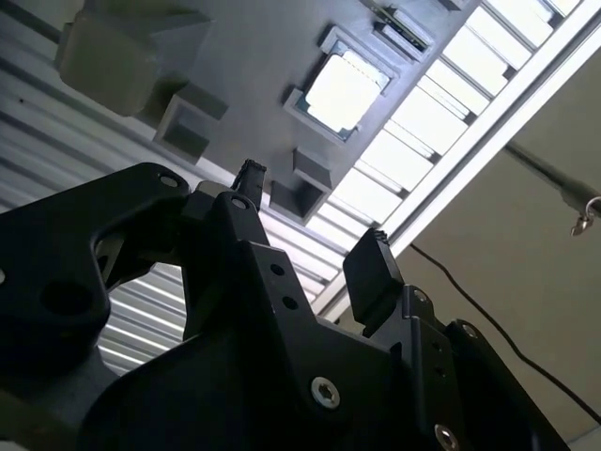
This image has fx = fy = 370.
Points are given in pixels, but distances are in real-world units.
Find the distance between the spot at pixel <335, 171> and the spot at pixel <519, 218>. 125.2 centimeters
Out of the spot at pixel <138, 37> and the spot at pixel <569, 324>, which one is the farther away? the spot at pixel <569, 324>
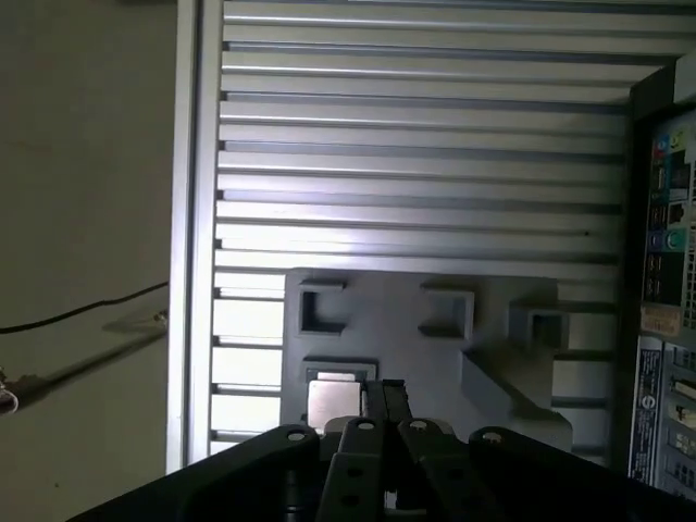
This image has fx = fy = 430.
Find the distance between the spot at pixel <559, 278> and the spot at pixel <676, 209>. 9.1 centimeters
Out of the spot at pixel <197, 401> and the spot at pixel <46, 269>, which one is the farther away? the spot at pixel <46, 269>
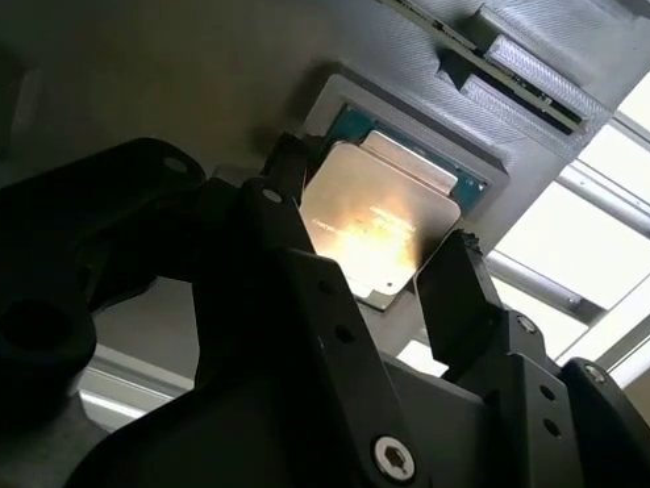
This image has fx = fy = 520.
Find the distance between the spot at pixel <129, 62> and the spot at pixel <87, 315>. 9.3 centimeters
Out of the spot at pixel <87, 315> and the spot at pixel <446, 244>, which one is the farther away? the spot at pixel <446, 244>
